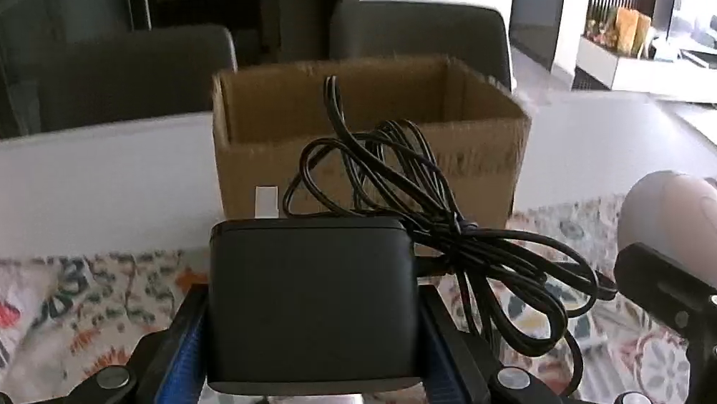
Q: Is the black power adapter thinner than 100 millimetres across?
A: yes
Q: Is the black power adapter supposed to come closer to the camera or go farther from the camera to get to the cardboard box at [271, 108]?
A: farther
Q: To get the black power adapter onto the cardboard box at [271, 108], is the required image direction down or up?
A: up
